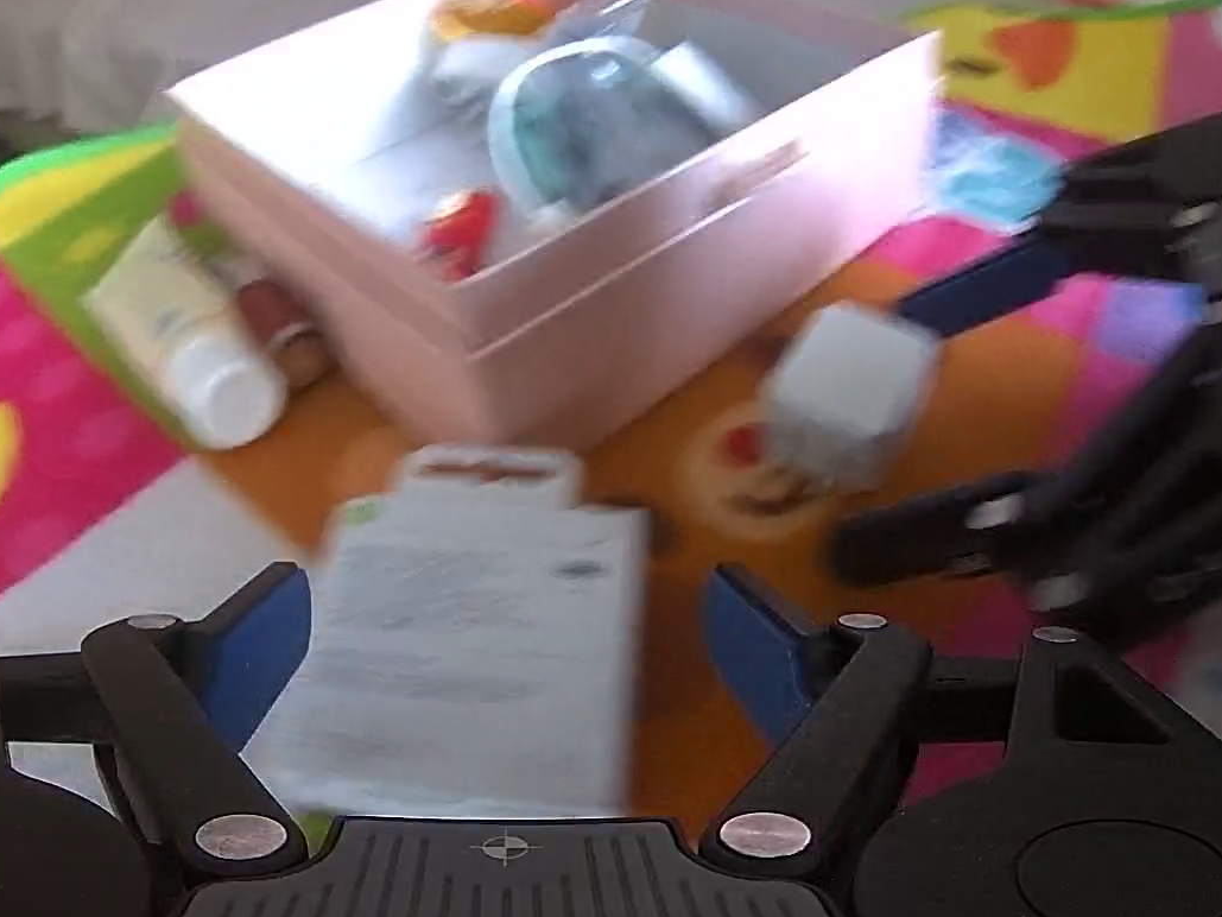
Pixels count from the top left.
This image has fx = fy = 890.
- estimated width of the white cap located at (232, 397): 3.6 cm
- farther object (the white cap located at (232, 397) | the pink box): the pink box
